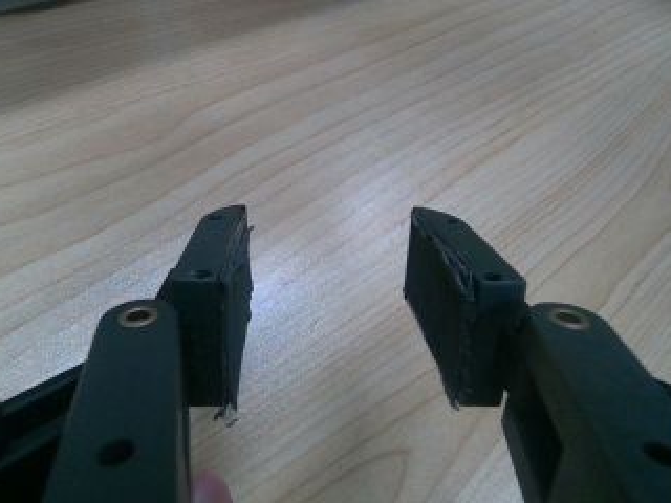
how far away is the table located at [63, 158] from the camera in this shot The table located at [63, 158] is at a depth of 135 millimetres.
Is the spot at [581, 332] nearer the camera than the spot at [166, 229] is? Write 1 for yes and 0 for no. 1
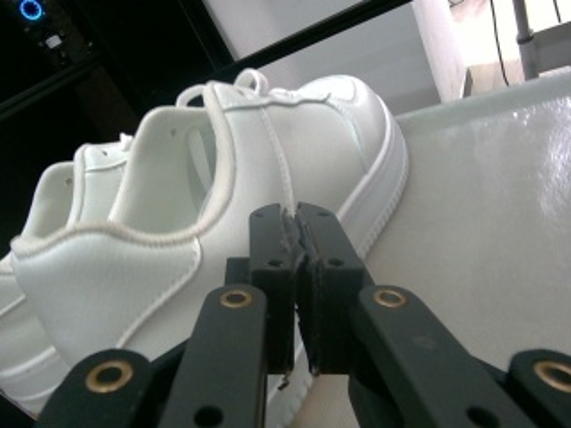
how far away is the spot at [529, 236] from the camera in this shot The spot at [529, 236] is at a depth of 172 millimetres.
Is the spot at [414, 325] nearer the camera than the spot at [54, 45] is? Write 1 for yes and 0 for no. 1
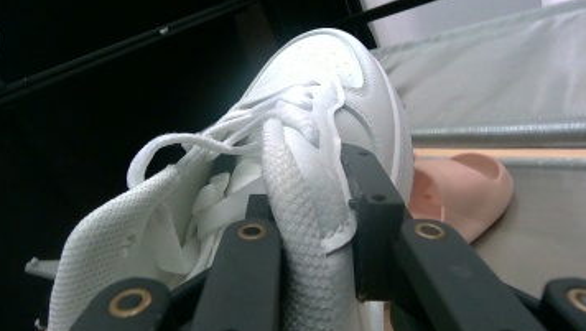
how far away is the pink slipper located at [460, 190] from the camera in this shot The pink slipper located at [460, 190] is at a depth of 373 millimetres.
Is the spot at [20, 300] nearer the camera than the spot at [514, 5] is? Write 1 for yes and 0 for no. 1
